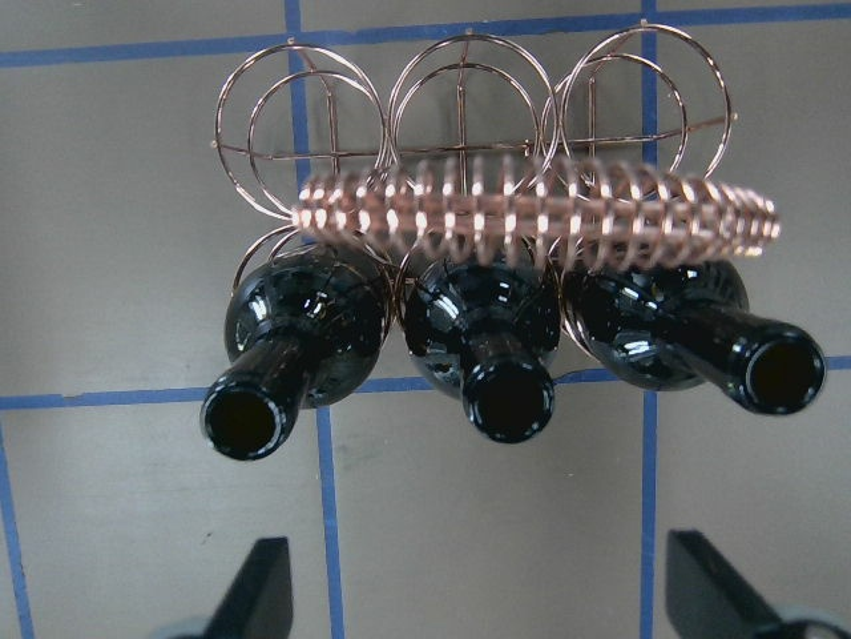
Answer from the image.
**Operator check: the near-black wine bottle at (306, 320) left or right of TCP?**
left

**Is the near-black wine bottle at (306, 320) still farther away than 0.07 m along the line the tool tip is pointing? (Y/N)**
Y.

